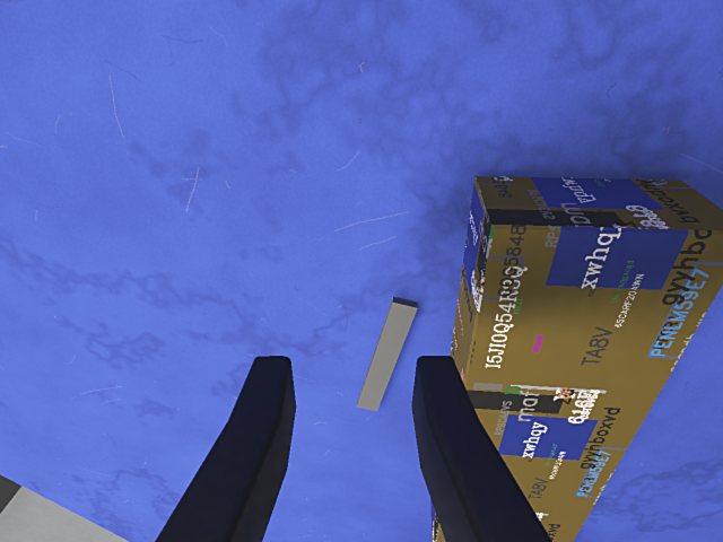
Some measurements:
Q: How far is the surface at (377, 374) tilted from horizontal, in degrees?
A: 0
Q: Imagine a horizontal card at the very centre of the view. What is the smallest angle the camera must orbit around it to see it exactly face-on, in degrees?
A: 35
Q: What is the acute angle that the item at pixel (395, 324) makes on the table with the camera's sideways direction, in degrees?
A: 77
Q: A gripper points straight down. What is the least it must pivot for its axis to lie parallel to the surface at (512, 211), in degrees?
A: 0
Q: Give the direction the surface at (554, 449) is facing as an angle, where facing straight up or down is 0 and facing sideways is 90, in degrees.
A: 0
